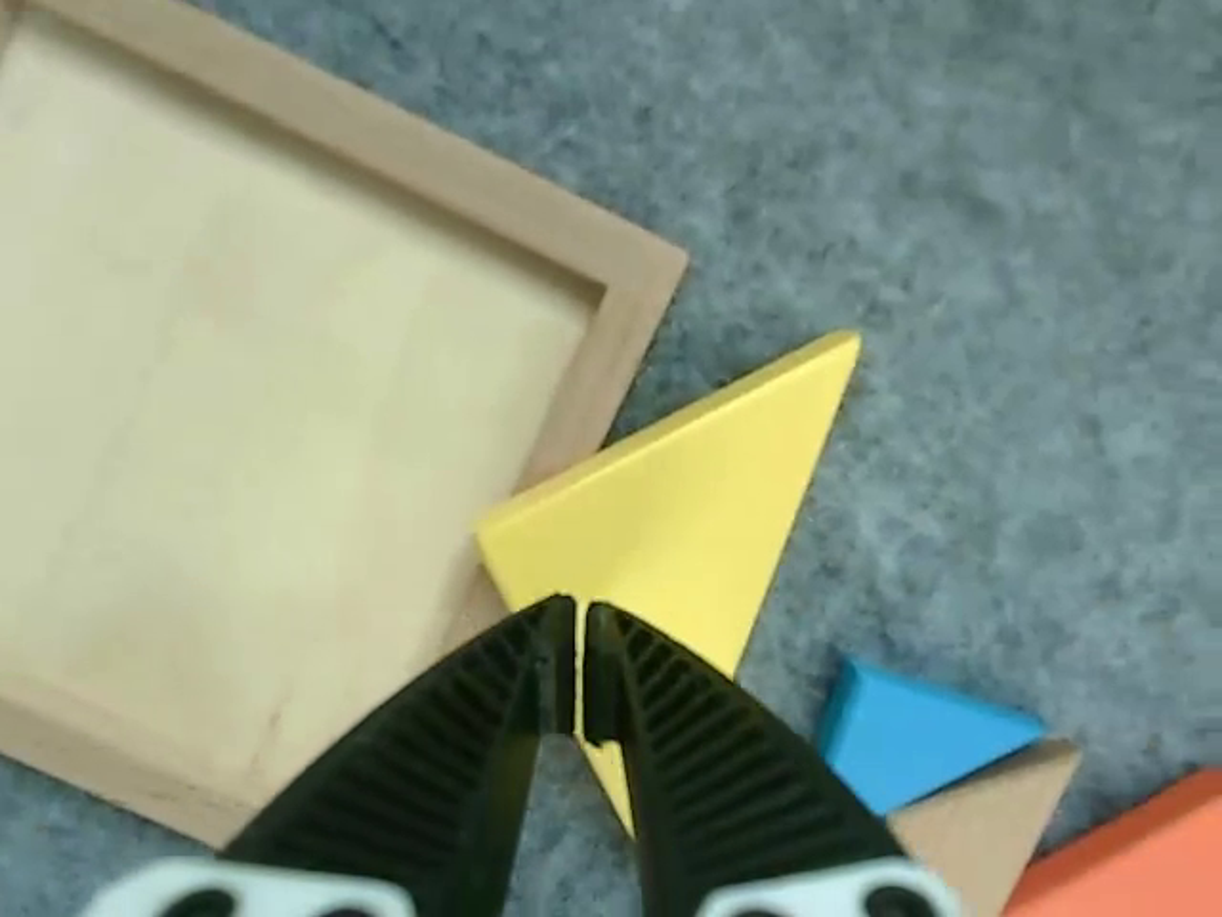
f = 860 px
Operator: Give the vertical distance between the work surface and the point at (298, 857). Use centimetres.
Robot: 7.1 centimeters
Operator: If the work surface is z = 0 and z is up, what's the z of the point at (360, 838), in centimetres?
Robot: 6.8 centimeters
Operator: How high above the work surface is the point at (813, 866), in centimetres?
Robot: 7.1 centimeters
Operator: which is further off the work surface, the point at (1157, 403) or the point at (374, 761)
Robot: The point at (374, 761)
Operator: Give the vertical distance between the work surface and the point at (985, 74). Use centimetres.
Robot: 0.0 centimeters
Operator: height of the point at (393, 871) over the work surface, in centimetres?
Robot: 7.1 centimeters
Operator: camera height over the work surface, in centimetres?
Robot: 14.4 centimeters
